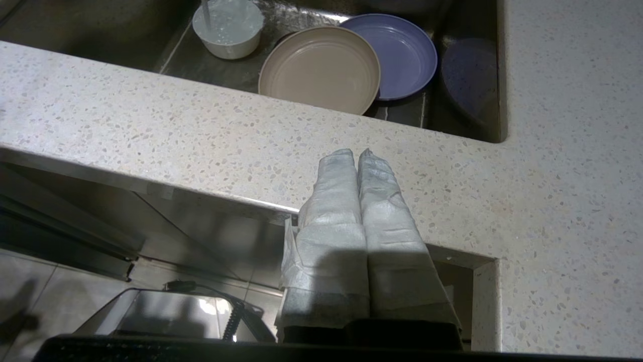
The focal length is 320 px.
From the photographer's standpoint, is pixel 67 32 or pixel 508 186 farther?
pixel 67 32

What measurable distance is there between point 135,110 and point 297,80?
29.4 cm

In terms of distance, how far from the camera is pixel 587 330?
209 mm

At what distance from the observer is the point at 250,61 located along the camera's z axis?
566mm

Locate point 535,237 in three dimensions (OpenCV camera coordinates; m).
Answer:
(0.154, 0.038, 0.233)

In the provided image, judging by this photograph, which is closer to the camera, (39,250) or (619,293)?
(619,293)

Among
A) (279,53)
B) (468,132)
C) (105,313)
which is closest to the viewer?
(468,132)

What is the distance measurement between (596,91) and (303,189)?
0.924 ft

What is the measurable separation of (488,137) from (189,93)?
0.266 metres

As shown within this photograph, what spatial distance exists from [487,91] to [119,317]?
2.729 ft

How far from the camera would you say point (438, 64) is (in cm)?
51.7

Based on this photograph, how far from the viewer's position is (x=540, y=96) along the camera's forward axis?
28.6 centimetres

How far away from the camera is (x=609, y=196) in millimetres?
249

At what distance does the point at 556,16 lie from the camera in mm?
327

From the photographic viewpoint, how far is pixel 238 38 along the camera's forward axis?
1.774 ft

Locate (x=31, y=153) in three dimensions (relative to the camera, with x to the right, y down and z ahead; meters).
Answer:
(-0.226, -0.024, 0.248)

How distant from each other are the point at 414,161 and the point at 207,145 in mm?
162

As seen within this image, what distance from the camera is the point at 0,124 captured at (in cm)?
25.5

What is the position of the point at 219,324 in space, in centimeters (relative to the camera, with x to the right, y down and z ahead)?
(-23.0, 31.1, 71.4)

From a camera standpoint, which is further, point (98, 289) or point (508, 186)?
point (98, 289)

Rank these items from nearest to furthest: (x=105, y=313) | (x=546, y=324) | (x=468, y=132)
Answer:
(x=546, y=324) < (x=468, y=132) < (x=105, y=313)

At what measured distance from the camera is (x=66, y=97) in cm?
26.7
